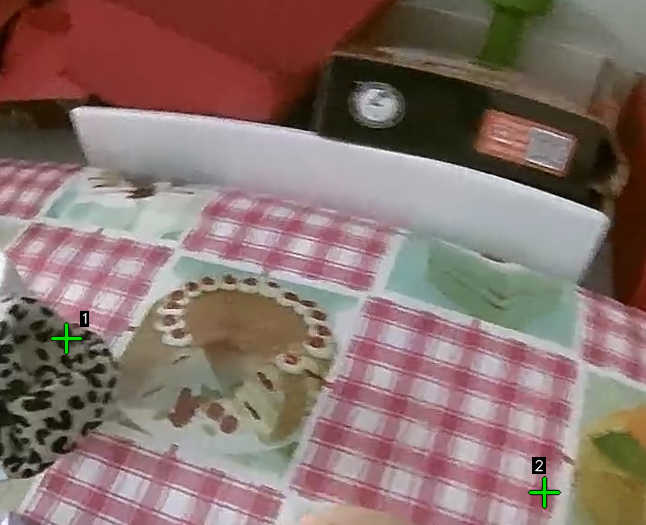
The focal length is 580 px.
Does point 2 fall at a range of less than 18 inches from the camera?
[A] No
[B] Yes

[B]

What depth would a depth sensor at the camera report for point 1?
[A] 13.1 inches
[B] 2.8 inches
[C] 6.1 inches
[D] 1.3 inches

[C]

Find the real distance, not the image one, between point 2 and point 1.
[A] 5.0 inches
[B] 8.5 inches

[B]

